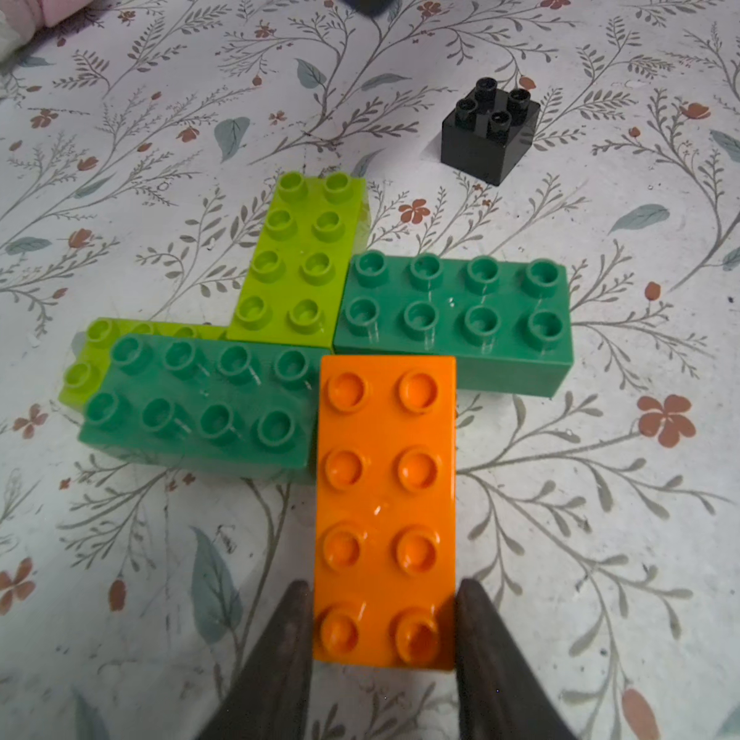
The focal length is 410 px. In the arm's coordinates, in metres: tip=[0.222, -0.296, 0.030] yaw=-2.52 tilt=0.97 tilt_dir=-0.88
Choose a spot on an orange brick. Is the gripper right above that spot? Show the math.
Orange brick: pixel (383, 488)
Where the gripper would land: (391, 599)
Gap right in the image ≈ 0.000 m
Gap up in the image ≈ 0.019 m
Image right, in the arm's axes = (cos(yaw), sin(yaw)) = (cos(-2.52), sin(-2.52)) = (-0.813, -0.582)
Image up, in the arm's axes = (-sin(yaw), cos(yaw)) = (0.582, -0.813)
Move = gap right × image right + gap up × image up = 0.000 × (-0.813, -0.582) + 0.019 × (0.582, -0.813) = (0.011, -0.015) m
Target = tip + move = (0.222, -0.296) + (0.011, -0.015) = (0.233, -0.311) m
Distance to move = √(0.011² + (-0.015)²) = 0.019 m
Lined up (within 0.02 m)? 0.019 < 0.02, so yes
